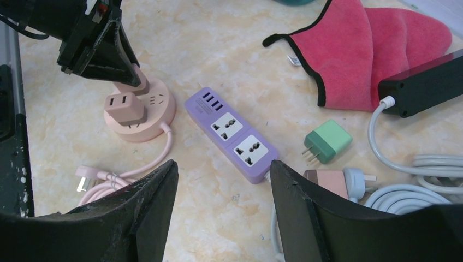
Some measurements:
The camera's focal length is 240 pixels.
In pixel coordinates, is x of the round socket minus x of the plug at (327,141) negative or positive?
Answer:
negative
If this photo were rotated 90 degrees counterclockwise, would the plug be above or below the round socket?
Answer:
above
